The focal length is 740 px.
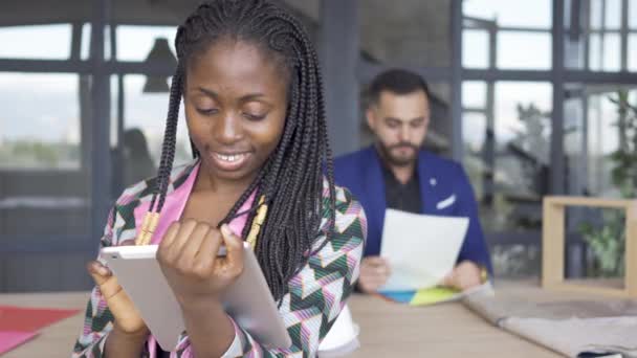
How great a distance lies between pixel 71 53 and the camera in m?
3.28

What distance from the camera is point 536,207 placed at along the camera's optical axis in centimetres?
367

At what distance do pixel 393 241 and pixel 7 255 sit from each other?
204cm

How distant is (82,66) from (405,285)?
76.4 inches

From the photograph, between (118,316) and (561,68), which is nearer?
(118,316)

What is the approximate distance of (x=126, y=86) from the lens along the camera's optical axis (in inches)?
131

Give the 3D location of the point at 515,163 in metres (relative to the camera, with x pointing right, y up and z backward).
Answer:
(0.98, 0.08, -3.67)

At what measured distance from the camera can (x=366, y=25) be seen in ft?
11.3

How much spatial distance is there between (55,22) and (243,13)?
251 centimetres

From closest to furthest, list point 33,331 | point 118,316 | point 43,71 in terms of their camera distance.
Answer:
point 118,316 < point 33,331 < point 43,71

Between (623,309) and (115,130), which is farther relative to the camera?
(115,130)

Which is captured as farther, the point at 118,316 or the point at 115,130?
the point at 115,130

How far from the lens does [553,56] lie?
11.6ft

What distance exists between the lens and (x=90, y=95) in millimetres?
3285

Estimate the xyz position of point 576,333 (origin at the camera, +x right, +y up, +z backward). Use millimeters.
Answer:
(531, -318, -1521)

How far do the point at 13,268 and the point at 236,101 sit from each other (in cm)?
266

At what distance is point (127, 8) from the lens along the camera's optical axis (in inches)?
131

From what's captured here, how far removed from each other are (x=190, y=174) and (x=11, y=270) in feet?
7.84

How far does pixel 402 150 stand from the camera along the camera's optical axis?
258 centimetres

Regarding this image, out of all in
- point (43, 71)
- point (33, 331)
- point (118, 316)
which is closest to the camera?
point (118, 316)

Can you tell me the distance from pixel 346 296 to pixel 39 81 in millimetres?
2601

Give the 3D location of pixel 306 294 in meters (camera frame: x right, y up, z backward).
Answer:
(-0.02, -0.17, -1.07)

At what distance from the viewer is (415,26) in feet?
11.7
